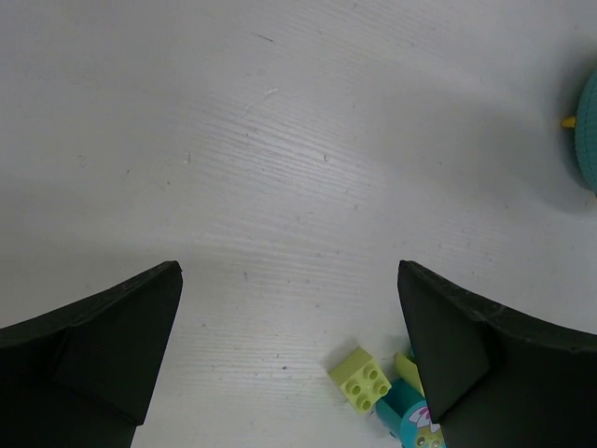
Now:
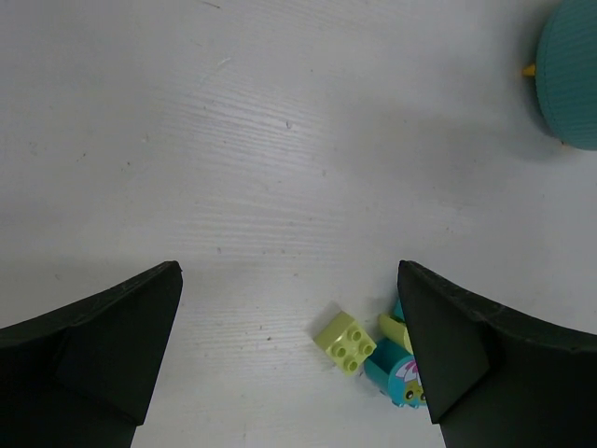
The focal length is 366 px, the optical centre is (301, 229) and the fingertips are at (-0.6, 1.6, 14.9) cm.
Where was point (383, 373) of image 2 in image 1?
[396, 415]
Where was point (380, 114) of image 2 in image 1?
[416, 154]
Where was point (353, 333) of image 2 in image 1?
[369, 371]
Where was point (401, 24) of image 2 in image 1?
[445, 68]
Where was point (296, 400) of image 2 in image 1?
[304, 433]
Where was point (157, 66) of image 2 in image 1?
[206, 91]
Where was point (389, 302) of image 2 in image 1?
[407, 342]
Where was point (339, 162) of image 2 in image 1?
[371, 198]
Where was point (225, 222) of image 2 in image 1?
[254, 248]
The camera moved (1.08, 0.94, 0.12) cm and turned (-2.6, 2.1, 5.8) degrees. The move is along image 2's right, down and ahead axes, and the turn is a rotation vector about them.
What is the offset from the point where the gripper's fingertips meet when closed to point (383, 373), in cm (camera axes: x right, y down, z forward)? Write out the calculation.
Same point in image 1: (396, 415)
Lens distortion: small
With the camera's turn undone = (396, 415) rotated by (2.6, -2.1, -5.8) degrees = (397, 383)
Parallax in x = 397 - 383 = 14 px
Pixels from centre = 397 - 301 = 96 px
Depth = (focal length · move right - pixels from centre · move ahead) / parallax = (366 · 1.08 - 96 · 0.12) / 14 = (395.28 - 11.52) / 14 = 383.76 / 14 = 27.4 cm
Right of the camera = (x - centre x) · depth / focal length = (383 - 301) · 27.4 / 366 = 6.1 cm
Down from the camera = (y - centre y) · depth / focal length = (373 - 229) · 27.4 / 366 = 10.8 cm
Offset = (right, down, depth) - fingertips = (6.1, 10.8, 27.4) - (-0.6, 1.6, 14.9) = (6.7, 9.2, 12.5) cm
Between the fingers? no
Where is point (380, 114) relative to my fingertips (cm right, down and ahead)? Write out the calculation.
Same point in image 1: (416, 154)
Lens distortion: small
With the camera's turn undone = (416, 154) rotated by (2.6, -2.1, -5.8) degrees = (394, 127)
Parallax in x = 394 - 380 = 14 px
Pixels from centre = 394 - 301 = 93 px
Depth = (focal length · move right - pixels from centre · move ahead) / parallax = (366 · 1.08 - 93 · 0.12) / 14 = (395.28 - 11.16) / 14 = 384.12 / 14 = 27.4 cm
Right of the camera = (x - centre x) · depth / focal length = (380 - 301) · 27.4 / 366 = 5.9 cm
Down from the camera = (y - centre y) · depth / focal length = (114 - 229) · 27.4 / 366 = -8.6 cm
Offset = (right, down, depth) - fingertips = (5.9, -8.6, 27.4) - (-0.6, 1.6, 14.9) = (6.5, -10.2, 12.5) cm
Between the fingers? no
